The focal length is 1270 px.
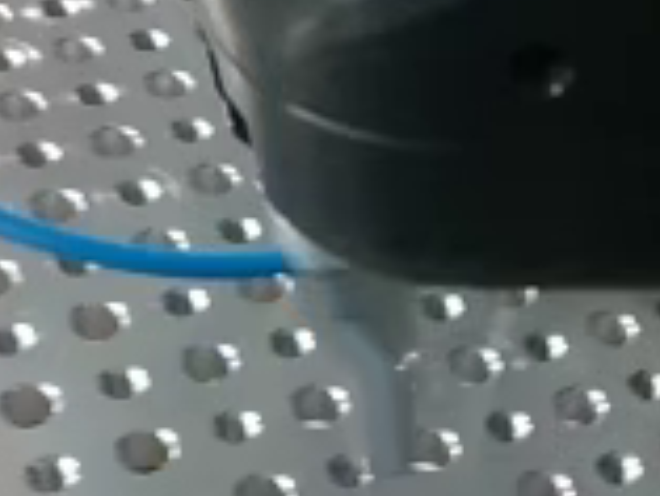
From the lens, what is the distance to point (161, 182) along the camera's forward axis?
0.244 meters

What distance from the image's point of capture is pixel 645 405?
21.3 centimetres

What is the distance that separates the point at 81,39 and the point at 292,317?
8.5 centimetres

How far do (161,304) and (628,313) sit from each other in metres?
0.082

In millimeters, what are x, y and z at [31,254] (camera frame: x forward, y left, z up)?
(229, 50, -2)

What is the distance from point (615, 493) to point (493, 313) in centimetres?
4.2

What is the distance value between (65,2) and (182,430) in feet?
0.379

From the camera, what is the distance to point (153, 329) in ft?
0.720

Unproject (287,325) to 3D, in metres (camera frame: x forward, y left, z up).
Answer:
(0.222, 0.007, -0.013)

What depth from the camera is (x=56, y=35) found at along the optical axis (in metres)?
0.273

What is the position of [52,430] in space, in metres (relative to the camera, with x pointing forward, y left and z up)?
(0.204, 0.042, -0.028)

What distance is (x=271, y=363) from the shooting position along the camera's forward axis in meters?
0.215

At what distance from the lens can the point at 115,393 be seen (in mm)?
215

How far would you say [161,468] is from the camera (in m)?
0.207

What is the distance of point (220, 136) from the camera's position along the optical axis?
0.254 meters

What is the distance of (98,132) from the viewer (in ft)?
0.833

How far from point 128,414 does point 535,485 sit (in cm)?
6.6
